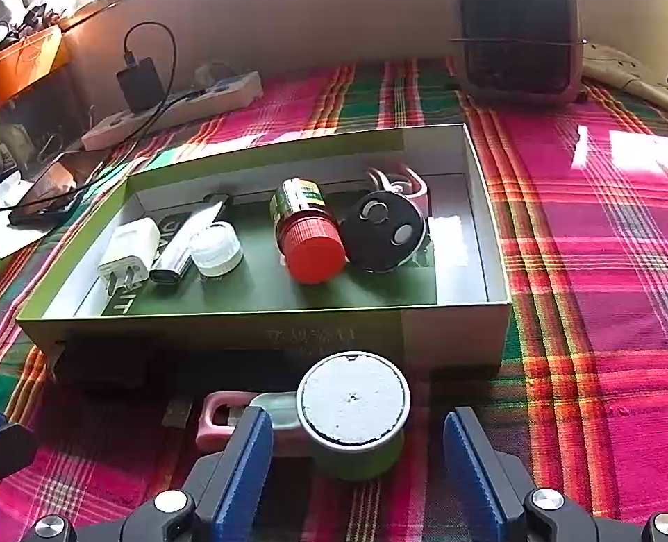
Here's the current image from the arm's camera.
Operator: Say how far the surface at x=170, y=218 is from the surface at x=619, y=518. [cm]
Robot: Approximately 31.2 cm
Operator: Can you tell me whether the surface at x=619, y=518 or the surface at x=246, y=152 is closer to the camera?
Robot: The surface at x=619, y=518
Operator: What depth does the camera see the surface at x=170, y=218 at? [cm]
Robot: Approximately 29.4 cm
